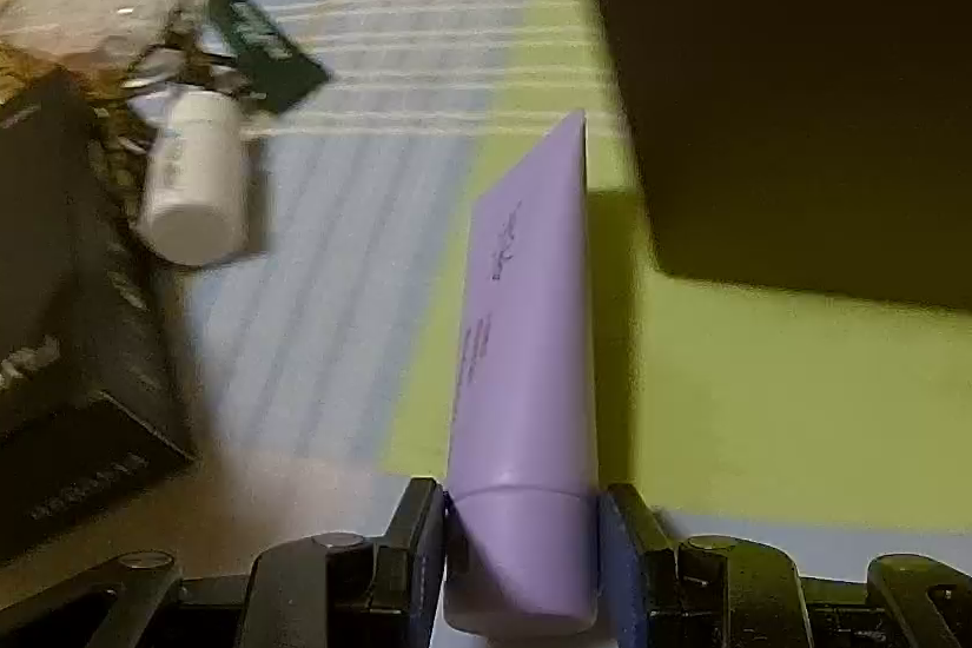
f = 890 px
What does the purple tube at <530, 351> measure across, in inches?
0.9 inches.

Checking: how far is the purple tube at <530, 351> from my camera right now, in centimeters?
14.6 centimeters.

